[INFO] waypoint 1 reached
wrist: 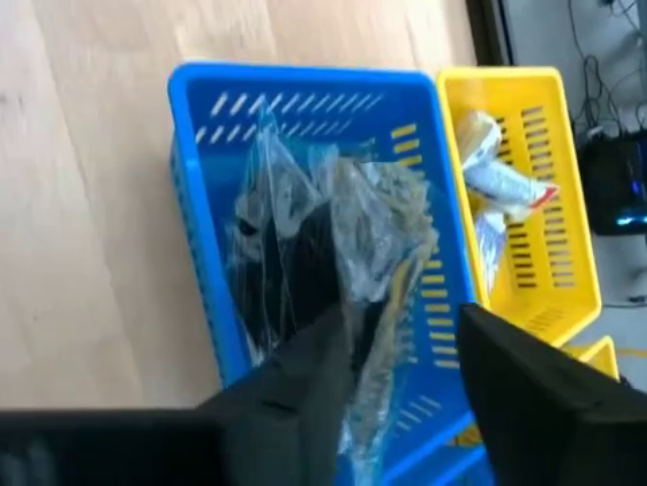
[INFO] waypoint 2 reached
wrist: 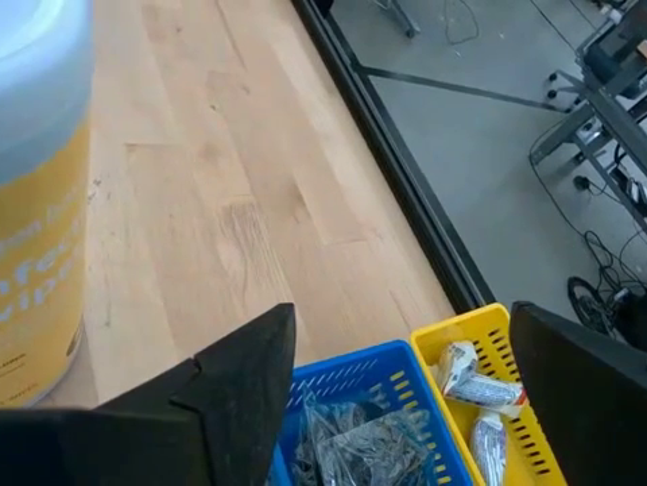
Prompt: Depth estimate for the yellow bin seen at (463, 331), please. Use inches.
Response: 13.4 in.

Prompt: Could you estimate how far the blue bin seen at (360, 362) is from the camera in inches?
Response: 11.0 in.

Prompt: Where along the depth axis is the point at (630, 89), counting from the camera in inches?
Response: 98.5 in.

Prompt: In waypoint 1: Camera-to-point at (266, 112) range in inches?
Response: 6.4 in.

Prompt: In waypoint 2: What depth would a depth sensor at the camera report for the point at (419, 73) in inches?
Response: 101.1 in.

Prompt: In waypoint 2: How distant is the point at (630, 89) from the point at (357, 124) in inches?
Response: 111.3 in.

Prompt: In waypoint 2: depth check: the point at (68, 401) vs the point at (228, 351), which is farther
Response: The point at (68, 401).

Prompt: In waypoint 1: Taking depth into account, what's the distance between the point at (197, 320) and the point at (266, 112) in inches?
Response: 3.4 in.

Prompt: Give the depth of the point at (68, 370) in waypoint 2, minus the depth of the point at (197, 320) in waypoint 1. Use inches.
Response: 2.9 in.

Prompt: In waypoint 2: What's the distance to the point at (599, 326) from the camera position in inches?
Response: 75.2 in.

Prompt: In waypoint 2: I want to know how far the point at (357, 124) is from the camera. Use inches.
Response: 19.9 in.

